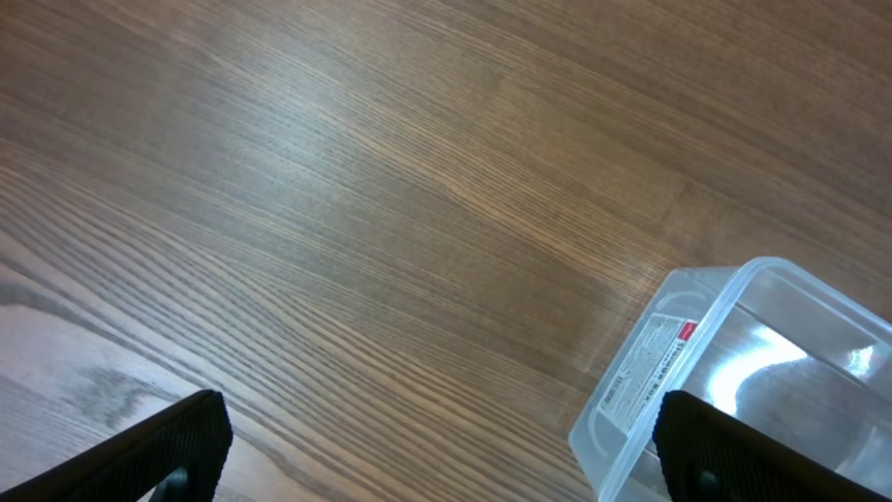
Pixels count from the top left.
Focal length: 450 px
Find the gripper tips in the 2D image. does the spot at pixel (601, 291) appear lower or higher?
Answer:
higher
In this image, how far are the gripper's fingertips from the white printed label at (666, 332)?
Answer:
about 242 millimeters
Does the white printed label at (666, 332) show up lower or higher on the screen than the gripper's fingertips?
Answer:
higher
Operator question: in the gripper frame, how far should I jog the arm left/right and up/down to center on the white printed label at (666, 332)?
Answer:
right: 142 millimeters, down: 102 millimeters
